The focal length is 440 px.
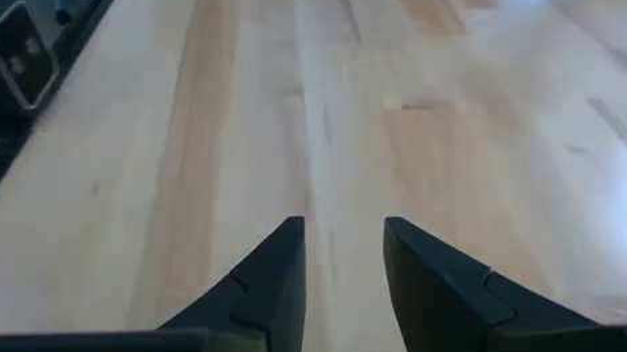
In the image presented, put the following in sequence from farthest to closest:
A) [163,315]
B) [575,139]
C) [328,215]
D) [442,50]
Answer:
[442,50] > [575,139] > [328,215] > [163,315]

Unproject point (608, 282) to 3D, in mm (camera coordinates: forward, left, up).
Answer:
(173, -118, -43)

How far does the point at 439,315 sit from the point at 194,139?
6.79 inches

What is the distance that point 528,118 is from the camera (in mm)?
250

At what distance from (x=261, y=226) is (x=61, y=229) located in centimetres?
8.1

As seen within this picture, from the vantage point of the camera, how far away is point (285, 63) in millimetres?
279

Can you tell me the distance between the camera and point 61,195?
18.9 cm

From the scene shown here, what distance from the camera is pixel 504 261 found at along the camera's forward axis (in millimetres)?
178

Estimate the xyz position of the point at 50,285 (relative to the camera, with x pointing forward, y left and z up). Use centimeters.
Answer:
(15.9, 9.5, -4.0)

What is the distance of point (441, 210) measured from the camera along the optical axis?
197 millimetres

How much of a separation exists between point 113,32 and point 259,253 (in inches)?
10.67

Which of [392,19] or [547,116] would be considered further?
[392,19]

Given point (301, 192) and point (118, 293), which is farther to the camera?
point (301, 192)

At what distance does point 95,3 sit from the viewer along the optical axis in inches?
12.62

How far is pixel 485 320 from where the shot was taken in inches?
2.40

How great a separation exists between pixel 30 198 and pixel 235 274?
158 millimetres

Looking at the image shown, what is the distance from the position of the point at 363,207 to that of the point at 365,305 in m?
0.05

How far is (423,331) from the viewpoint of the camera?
0.272ft

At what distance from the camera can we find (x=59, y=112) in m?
0.23

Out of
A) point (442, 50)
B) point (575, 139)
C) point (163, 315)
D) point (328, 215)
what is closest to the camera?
point (163, 315)

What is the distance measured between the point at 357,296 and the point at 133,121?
0.485 feet

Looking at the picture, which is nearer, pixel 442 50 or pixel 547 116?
pixel 547 116

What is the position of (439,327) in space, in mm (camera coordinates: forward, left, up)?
(75, -22, -26)
